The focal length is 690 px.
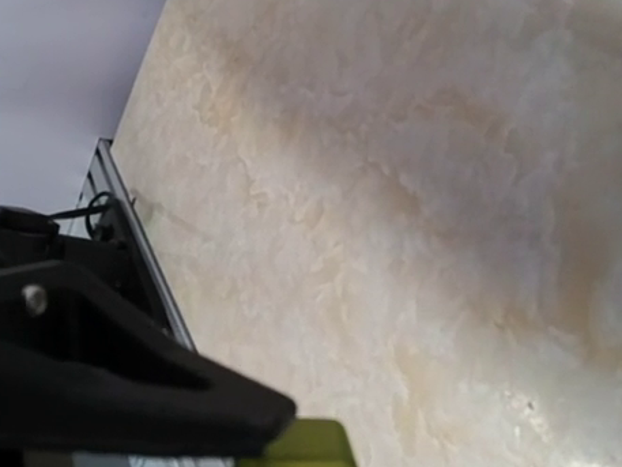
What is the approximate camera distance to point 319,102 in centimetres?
40.2

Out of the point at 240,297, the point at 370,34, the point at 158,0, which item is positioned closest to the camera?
the point at 370,34

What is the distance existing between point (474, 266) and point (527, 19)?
0.107m

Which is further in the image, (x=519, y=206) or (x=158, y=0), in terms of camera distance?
(x=158, y=0)

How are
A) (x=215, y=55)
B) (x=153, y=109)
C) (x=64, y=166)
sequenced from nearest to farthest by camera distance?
(x=215, y=55)
(x=153, y=109)
(x=64, y=166)

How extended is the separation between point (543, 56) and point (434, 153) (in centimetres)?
6.7

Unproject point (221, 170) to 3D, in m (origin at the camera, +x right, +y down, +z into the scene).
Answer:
(-0.064, -0.045, 0.493)

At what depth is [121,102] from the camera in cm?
74.8

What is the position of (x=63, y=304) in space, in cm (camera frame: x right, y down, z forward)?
(-5.4, 1.5, 14.6)

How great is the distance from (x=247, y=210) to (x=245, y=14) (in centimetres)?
16.0

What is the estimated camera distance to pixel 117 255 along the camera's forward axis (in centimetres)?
58.6

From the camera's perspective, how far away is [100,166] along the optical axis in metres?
0.741

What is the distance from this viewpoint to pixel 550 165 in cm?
26.0

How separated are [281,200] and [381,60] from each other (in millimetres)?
107

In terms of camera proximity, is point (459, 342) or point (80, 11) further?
point (80, 11)

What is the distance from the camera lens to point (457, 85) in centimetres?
30.9

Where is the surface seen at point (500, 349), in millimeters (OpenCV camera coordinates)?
(74, 45, 263)

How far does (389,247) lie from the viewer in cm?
32.9

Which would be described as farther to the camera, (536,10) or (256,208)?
(256,208)

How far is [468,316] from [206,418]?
18.9cm

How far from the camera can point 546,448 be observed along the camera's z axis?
237 millimetres

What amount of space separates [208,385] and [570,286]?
164 mm

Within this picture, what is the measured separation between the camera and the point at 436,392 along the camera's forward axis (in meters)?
0.286
